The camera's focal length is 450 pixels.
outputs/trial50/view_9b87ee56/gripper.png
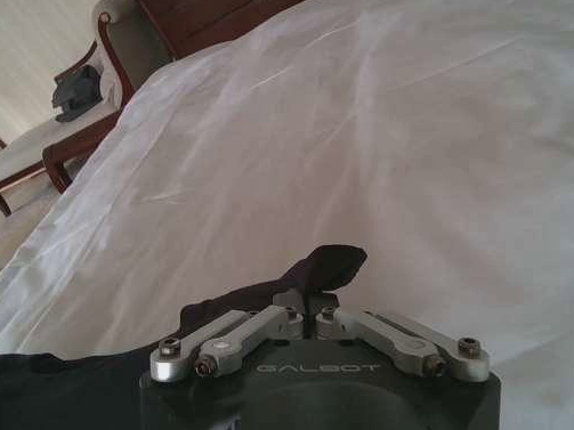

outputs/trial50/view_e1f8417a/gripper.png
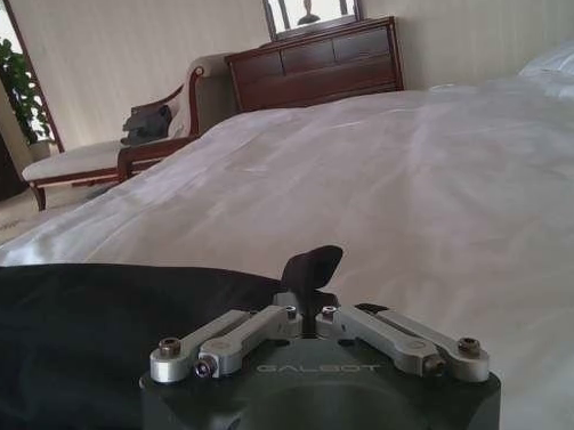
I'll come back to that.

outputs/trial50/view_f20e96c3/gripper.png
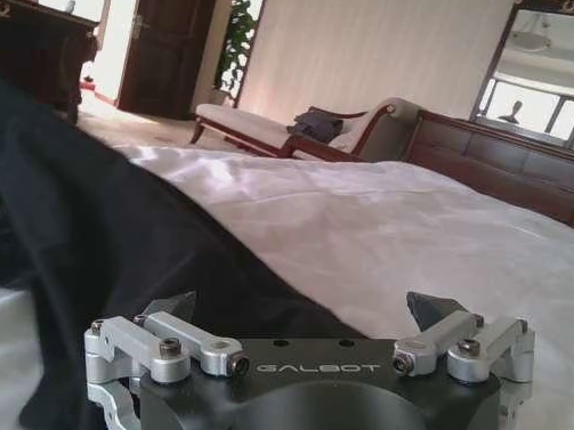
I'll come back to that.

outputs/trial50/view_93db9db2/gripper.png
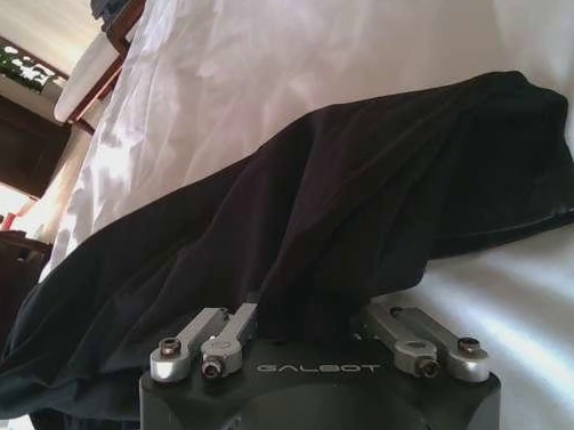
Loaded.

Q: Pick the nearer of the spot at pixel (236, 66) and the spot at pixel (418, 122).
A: The spot at pixel (418, 122) is closer to the camera.
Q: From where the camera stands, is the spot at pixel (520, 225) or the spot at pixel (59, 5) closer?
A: It's the spot at pixel (520, 225).
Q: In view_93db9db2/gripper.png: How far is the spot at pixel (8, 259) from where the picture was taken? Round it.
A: The depth is 3.20 metres.
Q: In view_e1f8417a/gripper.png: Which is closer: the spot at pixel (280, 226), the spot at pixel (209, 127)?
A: Looks like the spot at pixel (280, 226).
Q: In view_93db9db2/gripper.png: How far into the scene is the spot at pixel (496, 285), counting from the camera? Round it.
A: About 0.17 metres from the camera.
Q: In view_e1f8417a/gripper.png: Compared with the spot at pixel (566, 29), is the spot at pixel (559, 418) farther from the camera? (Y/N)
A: N
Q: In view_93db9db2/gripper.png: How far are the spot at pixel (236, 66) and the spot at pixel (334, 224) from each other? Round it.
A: Just about 0.33 metres.
